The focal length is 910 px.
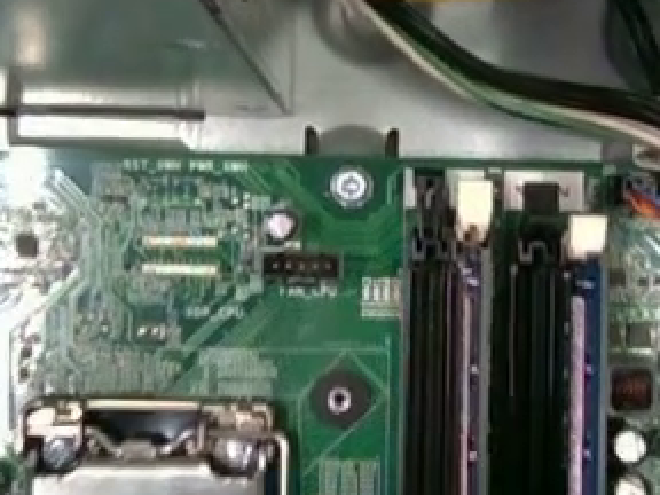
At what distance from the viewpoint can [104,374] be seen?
0.619 ft

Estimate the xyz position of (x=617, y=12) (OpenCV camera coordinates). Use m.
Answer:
(0.063, -0.052, 0.194)

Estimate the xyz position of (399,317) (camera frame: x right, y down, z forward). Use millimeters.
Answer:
(14, 14, 186)

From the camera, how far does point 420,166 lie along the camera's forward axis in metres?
0.186

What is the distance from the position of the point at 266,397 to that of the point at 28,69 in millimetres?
79

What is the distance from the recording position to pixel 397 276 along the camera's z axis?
186 mm

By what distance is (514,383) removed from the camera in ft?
0.577

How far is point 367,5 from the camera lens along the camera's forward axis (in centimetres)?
17.4

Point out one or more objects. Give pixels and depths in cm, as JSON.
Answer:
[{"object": "long narrow dark blue-black stick", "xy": [578, 397], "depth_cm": 16.6}, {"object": "large green circuit board", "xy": [209, 285], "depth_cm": 18.8}]

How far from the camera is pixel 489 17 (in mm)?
194

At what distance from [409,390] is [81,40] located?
0.091m

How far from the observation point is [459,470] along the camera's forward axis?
17.6cm

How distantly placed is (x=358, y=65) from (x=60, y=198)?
68mm

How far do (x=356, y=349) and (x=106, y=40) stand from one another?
0.088 meters

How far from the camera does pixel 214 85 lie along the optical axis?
0.157 meters
